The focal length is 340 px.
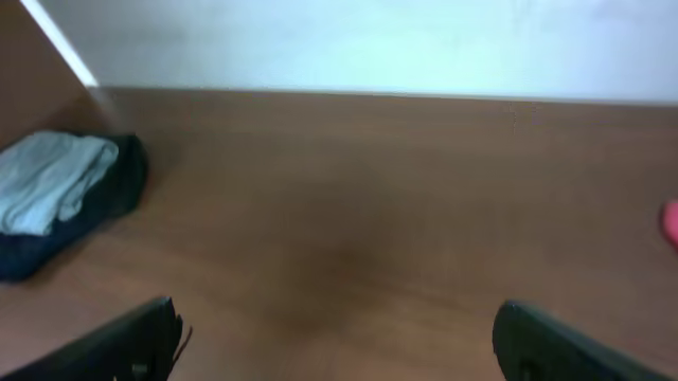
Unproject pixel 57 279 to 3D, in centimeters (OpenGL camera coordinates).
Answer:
(-39.1, -12.7, -47.8)

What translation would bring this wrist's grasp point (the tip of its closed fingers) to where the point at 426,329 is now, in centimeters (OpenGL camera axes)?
(9.1, -10.6, -24.9)

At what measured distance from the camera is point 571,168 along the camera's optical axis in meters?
0.453

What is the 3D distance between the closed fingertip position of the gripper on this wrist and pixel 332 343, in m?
0.284

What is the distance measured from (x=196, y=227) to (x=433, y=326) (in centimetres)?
35.2

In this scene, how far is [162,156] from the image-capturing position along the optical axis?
2.143ft

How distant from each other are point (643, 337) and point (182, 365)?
44.4cm

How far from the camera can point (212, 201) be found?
534mm

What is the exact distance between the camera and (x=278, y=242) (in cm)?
45.4

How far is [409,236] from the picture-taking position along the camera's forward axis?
1.393 ft

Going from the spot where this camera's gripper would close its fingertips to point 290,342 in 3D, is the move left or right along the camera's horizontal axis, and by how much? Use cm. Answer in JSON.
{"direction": "left", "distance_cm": 4.7}

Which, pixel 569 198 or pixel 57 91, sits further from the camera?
pixel 57 91

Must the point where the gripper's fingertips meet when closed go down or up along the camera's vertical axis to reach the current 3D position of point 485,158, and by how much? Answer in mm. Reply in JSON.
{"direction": "up", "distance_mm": 80}

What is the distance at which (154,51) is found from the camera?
0.807 m

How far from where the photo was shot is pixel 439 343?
33.2 cm

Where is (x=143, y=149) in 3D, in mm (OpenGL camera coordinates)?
(-383, 79, -680)

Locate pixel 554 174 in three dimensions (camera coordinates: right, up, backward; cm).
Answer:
(29.0, 2.0, -45.2)

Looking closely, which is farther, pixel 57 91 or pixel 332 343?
pixel 57 91

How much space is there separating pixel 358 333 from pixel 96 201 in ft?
1.503

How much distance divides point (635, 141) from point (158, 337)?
60.3 centimetres

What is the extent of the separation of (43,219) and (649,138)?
0.856 metres

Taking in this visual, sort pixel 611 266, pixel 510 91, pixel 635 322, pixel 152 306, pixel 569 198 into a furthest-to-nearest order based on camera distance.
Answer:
pixel 510 91, pixel 569 198, pixel 611 266, pixel 635 322, pixel 152 306

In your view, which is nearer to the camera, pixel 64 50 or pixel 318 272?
pixel 318 272

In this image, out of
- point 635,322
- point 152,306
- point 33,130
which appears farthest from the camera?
point 33,130

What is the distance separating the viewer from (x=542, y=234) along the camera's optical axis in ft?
1.290

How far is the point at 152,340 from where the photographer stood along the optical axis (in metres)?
0.082

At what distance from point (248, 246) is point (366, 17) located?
425mm
